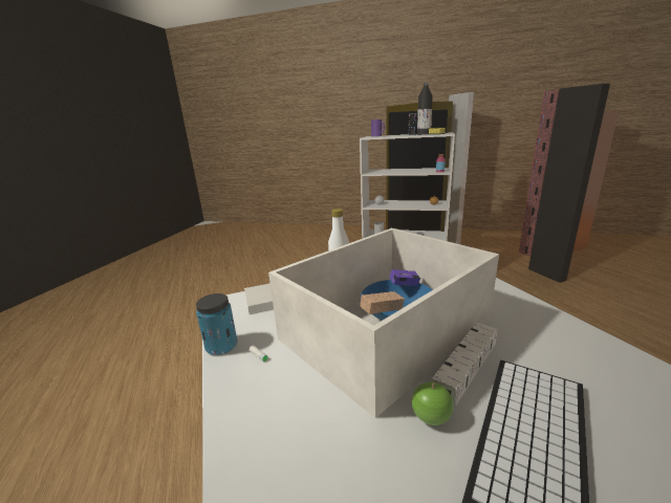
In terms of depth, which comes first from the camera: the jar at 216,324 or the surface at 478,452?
It looks like the surface at 478,452 is nearer.
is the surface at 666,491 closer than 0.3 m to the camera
Nope
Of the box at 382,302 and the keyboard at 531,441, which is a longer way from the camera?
Probably the box.
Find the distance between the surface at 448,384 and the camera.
Its depth is about 0.55 m.
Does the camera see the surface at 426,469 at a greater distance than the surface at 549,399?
Nope
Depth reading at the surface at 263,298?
Around 0.89 m.
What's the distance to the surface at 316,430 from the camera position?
About 0.53 m from the camera.
